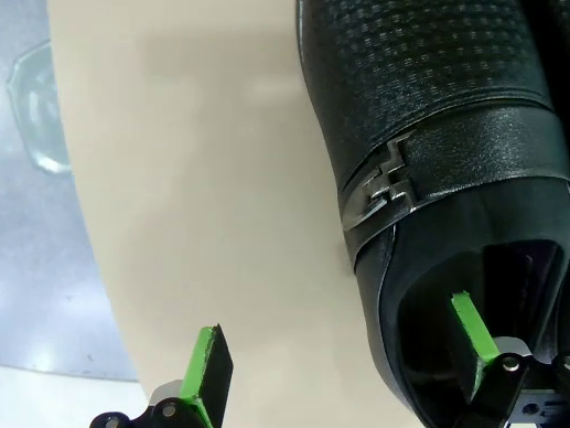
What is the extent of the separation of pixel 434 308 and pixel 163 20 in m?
0.166

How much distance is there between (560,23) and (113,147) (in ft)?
0.697

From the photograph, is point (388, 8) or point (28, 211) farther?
point (28, 211)

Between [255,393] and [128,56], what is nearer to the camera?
[128,56]

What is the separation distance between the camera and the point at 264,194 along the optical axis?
0.197 metres

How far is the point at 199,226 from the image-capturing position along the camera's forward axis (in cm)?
20.4

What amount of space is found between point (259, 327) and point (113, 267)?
0.092m

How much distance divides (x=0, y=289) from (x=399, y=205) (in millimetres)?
1727

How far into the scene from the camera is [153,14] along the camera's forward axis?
162mm

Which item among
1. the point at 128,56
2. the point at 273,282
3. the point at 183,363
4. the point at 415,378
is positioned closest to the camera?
the point at 415,378

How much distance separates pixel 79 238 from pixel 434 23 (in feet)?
4.399

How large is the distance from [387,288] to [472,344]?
0.109 feet

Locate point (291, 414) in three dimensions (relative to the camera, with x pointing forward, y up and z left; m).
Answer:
(0.261, -0.142, -0.006)

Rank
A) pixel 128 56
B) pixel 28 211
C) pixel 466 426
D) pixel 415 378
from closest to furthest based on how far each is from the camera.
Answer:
pixel 466 426, pixel 415 378, pixel 128 56, pixel 28 211

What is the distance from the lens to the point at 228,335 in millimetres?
232

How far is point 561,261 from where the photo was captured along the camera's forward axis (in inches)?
4.29

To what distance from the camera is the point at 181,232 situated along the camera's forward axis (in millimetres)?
205

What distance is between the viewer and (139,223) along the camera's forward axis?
0.664 ft

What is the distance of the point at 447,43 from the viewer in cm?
10.8

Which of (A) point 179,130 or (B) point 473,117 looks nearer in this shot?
(B) point 473,117

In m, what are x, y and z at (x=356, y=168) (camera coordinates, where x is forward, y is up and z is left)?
(0.136, 0.016, -0.025)

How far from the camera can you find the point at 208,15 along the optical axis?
163 mm

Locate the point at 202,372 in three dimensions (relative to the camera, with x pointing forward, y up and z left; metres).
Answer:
(0.110, -0.047, 0.024)
